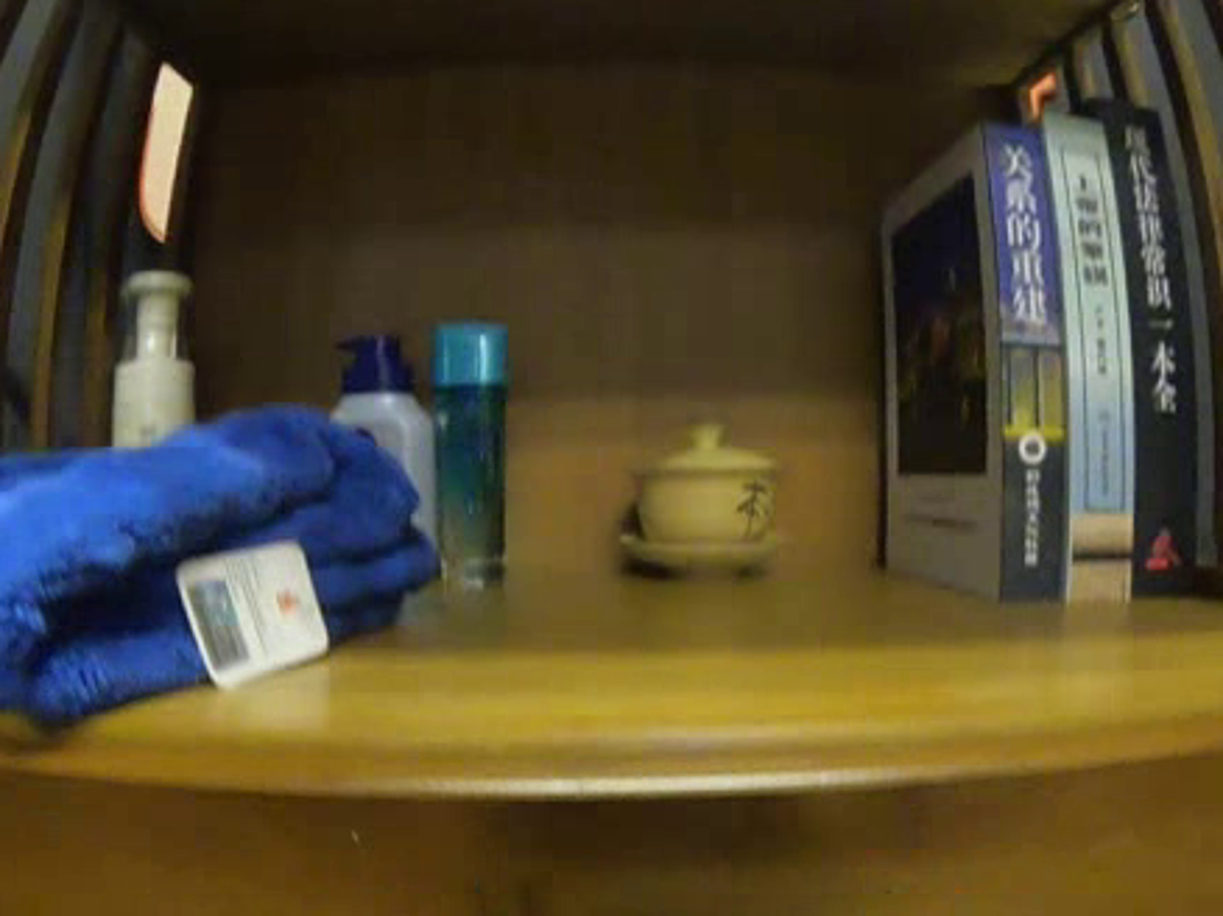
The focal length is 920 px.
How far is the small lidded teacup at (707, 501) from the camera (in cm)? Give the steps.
Physical size ≈ 7.3 cm
Edges: (632, 501), (774, 501)
Apparent size = 774 − 632 = 142 px
Depth = focal length × physical size ÷ apparent size = 920 × 7.3 ÷ 142 = 47.3 cm
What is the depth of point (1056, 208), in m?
0.35
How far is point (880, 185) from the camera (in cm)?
53.2
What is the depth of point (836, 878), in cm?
17.4
